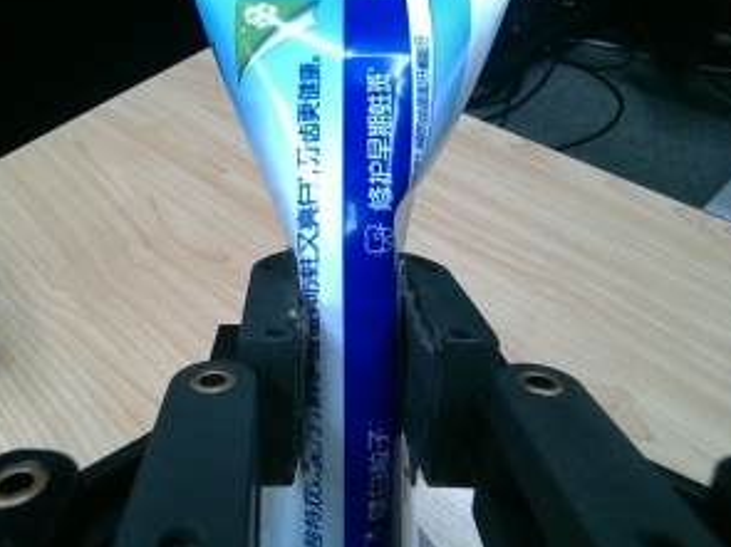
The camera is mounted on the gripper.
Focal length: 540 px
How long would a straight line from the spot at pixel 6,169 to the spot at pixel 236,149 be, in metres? 0.201
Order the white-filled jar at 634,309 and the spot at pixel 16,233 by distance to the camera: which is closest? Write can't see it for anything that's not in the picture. can't see it
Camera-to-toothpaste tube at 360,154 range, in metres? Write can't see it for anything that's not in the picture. 0.087
